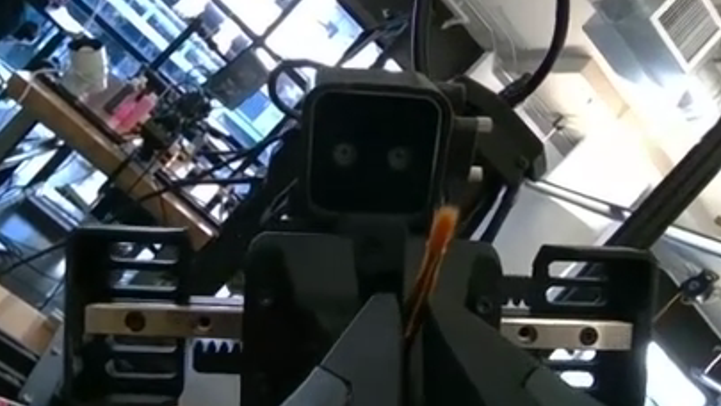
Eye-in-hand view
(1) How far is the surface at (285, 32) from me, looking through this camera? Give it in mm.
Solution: It's roughly 4204 millimeters from the lens.
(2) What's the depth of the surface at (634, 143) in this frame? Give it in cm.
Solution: Roughly 390.0 centimeters.
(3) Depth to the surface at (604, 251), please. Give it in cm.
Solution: 19.0 centimeters, roughly.
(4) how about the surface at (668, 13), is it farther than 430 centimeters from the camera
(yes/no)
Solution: No
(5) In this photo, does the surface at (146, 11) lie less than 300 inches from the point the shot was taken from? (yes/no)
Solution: Yes
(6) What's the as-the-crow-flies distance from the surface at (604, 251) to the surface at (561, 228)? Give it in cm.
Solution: Just about 439.2 centimeters.
